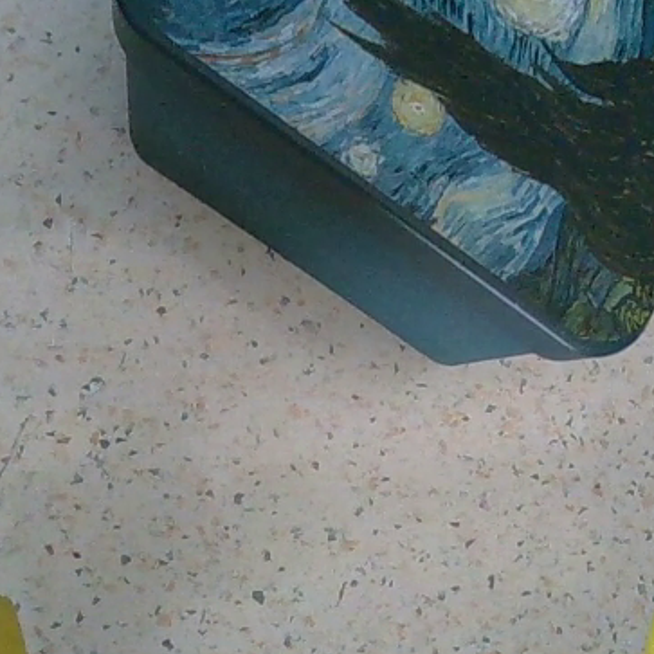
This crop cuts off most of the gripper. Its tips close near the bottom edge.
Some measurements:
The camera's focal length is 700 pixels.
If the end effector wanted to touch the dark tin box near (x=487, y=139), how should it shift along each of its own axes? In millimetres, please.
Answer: Right by 31 mm / up by 52 mm / forward by 81 mm.
